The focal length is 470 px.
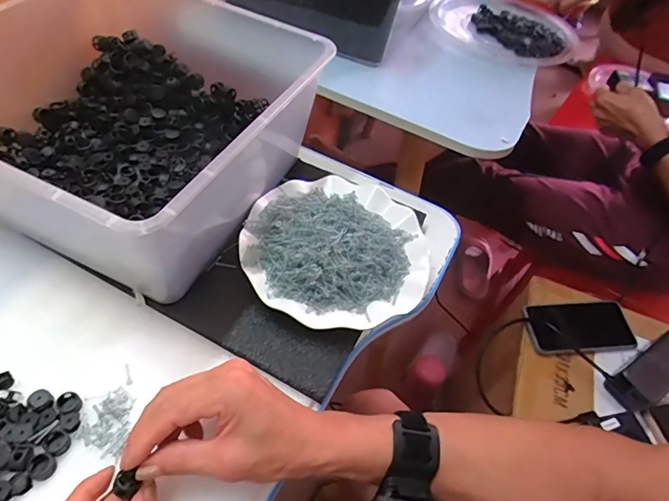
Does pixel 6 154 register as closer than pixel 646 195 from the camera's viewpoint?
Yes

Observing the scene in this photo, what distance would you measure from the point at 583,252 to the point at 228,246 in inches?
24.48

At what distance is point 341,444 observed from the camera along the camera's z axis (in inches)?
13.29

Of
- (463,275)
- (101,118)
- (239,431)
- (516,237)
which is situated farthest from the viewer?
(463,275)

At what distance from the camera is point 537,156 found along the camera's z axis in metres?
1.082

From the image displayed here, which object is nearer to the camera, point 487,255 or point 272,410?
point 272,410

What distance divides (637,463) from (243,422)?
281 millimetres

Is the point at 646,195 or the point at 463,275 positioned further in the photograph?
the point at 463,275

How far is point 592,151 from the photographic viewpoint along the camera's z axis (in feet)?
3.204

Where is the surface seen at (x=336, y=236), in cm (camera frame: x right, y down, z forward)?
(0.2, -1.4, 45.0)

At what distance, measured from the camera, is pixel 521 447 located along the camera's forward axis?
0.351 meters

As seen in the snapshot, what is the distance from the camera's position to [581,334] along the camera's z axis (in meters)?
0.731

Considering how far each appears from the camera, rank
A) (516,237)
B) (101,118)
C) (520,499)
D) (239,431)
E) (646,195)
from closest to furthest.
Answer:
(239,431) < (520,499) < (101,118) < (646,195) < (516,237)

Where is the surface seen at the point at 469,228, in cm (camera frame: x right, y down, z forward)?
(40.2, -6.6, 138.7)

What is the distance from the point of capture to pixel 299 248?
430 mm

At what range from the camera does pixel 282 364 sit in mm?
400

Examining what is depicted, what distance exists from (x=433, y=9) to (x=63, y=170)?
0.621m

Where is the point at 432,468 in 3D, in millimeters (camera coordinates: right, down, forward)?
(72, 160, 341)

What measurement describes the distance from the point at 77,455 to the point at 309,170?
370 mm

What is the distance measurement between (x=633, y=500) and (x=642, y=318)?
0.513 m

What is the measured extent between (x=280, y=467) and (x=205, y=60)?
553 millimetres

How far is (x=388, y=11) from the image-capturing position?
58.0cm

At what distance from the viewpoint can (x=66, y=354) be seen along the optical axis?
38.9 centimetres
